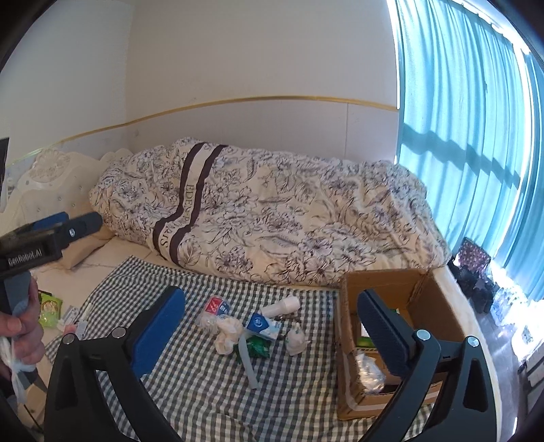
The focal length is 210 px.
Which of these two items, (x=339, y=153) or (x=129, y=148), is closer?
(x=339, y=153)

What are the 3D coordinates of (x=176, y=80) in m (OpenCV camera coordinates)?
(-0.674, -1.049, 1.106)

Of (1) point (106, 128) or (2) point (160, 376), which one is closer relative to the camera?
(2) point (160, 376)

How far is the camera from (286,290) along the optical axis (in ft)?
1.891

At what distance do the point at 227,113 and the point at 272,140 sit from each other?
351 mm

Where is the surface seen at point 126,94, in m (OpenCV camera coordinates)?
(-1.240, -1.141, 1.191)

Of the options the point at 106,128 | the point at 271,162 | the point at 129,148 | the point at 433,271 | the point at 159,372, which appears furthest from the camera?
the point at 129,148

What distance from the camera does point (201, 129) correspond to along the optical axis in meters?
1.250

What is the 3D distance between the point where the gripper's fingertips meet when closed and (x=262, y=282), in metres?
0.480

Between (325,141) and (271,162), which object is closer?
(271,162)

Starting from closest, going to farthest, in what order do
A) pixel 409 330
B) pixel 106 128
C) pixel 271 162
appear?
pixel 409 330 < pixel 271 162 < pixel 106 128

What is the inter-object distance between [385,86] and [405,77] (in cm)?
20.1

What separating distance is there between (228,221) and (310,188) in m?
0.331

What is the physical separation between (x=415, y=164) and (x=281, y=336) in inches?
53.89

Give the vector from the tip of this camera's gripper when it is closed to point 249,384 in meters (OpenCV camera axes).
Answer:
(-0.046, 0.279, 0.207)

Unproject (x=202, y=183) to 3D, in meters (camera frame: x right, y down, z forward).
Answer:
(-0.297, -0.190, 0.848)

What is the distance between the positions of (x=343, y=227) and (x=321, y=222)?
78 mm

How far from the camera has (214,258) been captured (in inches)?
24.25

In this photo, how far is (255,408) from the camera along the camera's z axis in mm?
287

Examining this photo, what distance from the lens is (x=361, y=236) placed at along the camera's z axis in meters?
0.616

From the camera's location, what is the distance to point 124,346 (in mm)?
58

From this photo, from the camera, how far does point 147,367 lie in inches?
2.53

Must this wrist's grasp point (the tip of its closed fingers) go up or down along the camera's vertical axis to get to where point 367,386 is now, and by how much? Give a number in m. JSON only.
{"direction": "down", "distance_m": 0.190}

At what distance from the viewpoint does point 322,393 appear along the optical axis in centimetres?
30.7

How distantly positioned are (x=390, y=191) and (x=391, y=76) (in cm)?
84.7

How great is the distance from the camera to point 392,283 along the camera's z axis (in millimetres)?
406

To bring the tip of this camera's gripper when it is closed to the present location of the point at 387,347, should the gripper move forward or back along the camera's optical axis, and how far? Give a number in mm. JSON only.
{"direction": "back", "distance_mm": 55}
